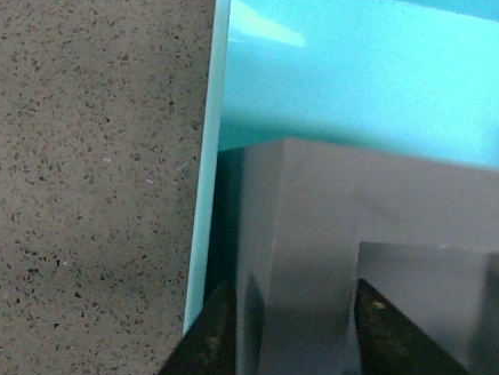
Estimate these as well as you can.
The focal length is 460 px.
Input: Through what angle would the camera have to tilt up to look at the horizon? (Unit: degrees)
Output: 72
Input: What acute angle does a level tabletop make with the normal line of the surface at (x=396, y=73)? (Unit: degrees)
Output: 89
